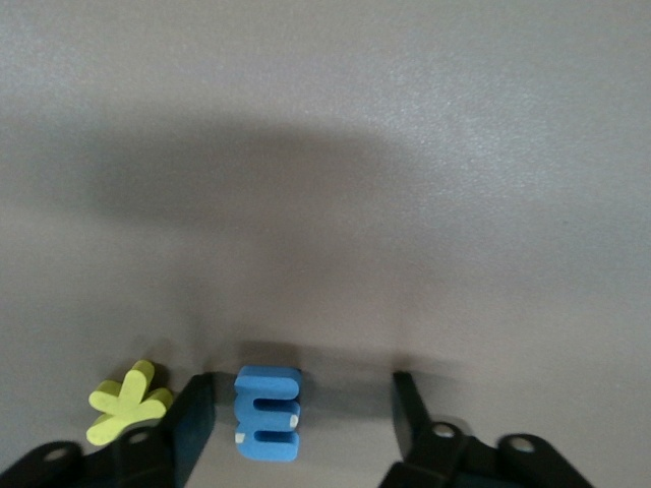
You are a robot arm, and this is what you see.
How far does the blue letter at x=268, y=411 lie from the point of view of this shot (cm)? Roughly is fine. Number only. 15
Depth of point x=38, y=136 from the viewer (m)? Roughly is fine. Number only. 0.13
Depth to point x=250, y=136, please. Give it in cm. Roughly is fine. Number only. 13
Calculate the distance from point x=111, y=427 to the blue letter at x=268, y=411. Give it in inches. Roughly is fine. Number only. 2
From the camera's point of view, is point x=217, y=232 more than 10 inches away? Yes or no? no
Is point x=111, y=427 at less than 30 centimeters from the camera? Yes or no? yes
